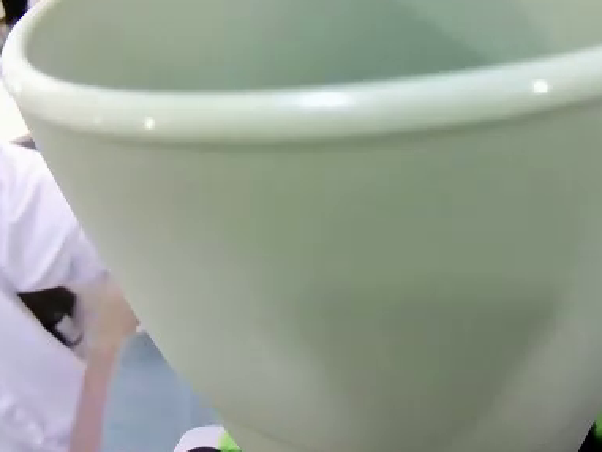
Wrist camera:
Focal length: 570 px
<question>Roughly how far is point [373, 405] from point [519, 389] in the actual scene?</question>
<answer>0.7 in</answer>
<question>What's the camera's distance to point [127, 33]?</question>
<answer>3.5 in</answer>
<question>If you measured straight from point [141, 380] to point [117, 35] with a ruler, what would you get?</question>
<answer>19.8 in</answer>
